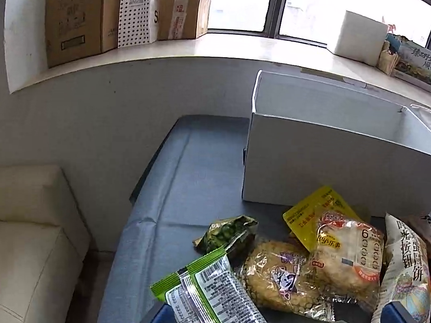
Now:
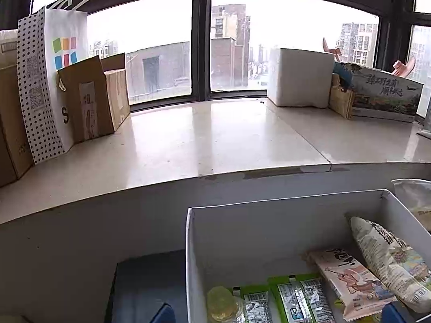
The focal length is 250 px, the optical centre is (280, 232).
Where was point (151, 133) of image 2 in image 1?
[229, 43]
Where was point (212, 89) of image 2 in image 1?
[281, 32]
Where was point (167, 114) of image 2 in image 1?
[240, 38]
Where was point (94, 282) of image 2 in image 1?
[151, 132]
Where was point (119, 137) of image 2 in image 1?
[197, 42]
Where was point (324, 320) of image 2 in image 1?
hidden
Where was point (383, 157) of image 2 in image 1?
[409, 96]
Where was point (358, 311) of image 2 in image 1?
hidden
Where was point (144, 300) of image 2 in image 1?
[198, 135]
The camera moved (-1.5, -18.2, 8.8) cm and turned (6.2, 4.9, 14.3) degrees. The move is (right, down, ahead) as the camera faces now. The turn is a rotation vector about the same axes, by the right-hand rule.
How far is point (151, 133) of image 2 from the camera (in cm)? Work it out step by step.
In image 1: (229, 43)
Lens distortion: too large to triangulate
Depth by eye ≈ 46.8 cm
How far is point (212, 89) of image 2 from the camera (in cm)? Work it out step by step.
In image 1: (281, 32)
Lens distortion: too large to triangulate
Depth by eye ≈ 73.4 cm
